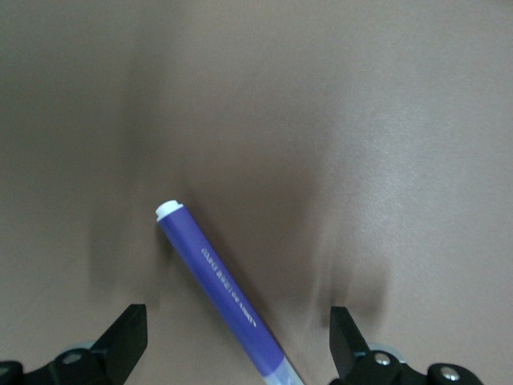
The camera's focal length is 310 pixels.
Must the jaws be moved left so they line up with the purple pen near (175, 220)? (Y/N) Y
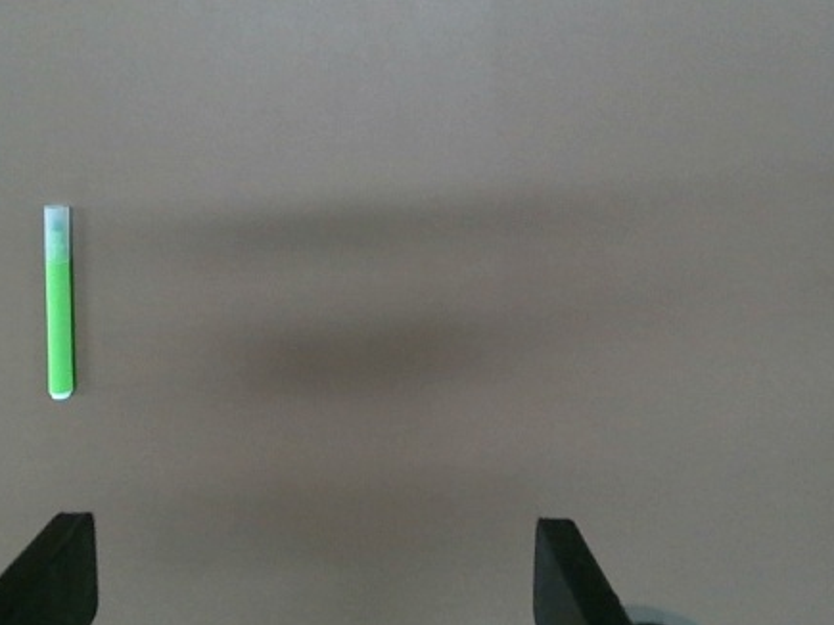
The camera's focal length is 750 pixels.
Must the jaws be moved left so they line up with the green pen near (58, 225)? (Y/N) Y
